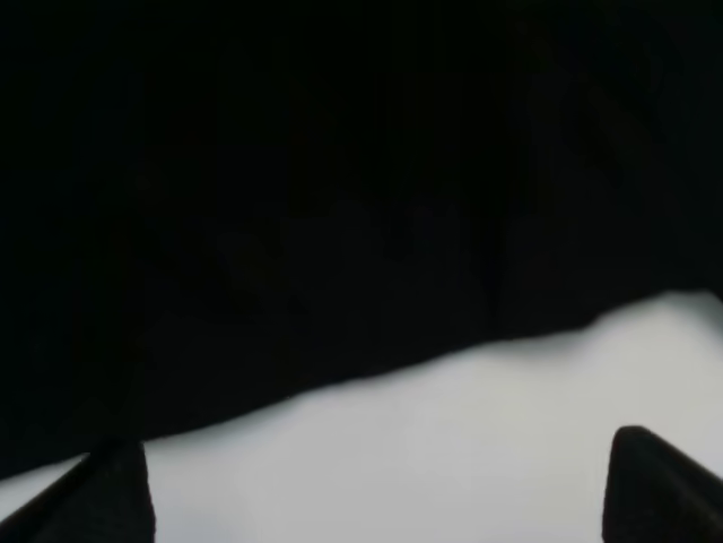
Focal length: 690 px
1. What's the distance from the claw tips to the black cloth at (267, 203)?
(A) 13 cm (B) 7 cm (C) 23 cm
(B)
